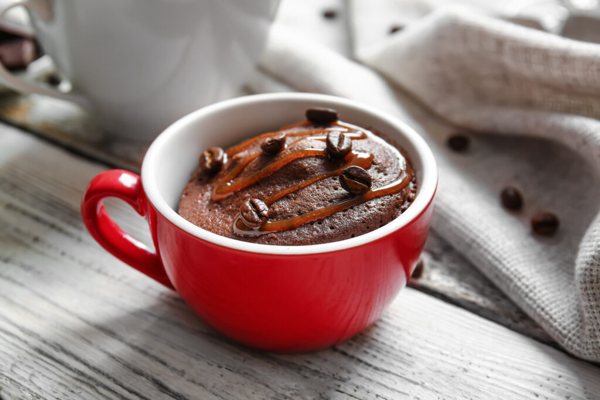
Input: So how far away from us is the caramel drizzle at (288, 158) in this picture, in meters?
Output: Roughly 0.269 m from the viewpoint.
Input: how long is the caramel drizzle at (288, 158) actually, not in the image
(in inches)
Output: Looks like 2.6 in.
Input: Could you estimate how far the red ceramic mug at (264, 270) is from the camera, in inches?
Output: 9.4 in from the camera.
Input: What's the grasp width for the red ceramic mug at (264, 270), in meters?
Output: Approximately 0.105 m.
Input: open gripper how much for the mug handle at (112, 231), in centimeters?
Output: Maybe 2.1 cm.
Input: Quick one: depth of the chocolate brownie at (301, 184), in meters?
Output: I'd estimate 0.264 m.
